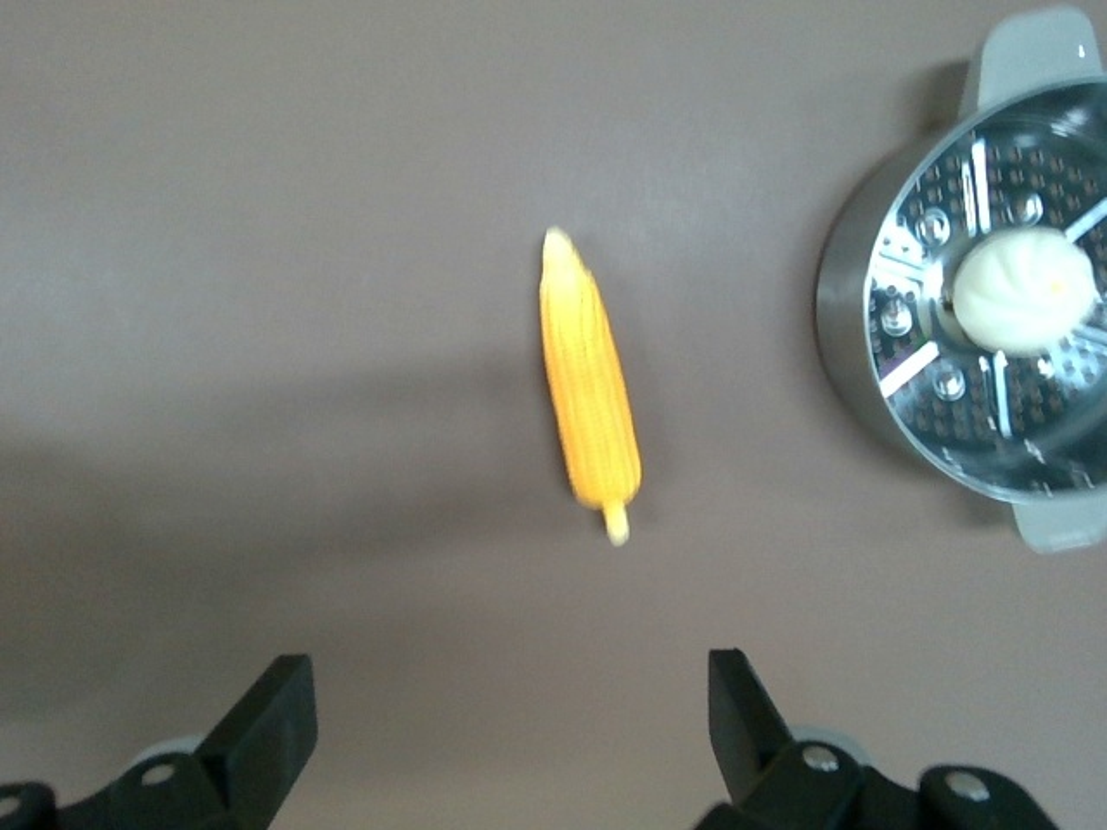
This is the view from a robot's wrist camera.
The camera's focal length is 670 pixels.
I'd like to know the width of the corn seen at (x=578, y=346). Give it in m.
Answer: 0.048
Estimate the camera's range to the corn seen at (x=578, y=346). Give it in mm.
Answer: 426
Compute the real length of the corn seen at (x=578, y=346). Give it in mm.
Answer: 216
